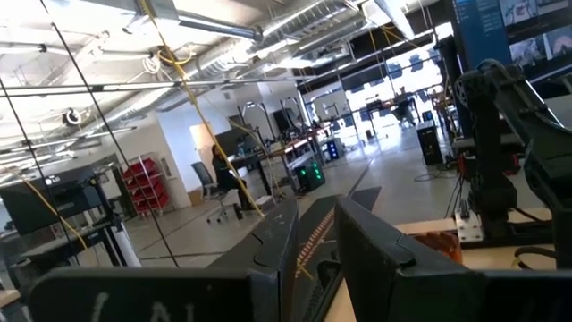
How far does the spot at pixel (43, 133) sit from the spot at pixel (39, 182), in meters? That's roughly 2.89 m.
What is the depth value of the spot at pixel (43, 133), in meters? 4.76 m, roughly.
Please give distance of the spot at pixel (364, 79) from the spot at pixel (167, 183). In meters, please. I'd say 4.38 m.
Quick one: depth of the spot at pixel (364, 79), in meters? About 5.33 m.
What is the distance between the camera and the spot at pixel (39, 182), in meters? Looks like 2.62 m.
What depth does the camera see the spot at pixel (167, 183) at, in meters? Approximately 5.91 m.
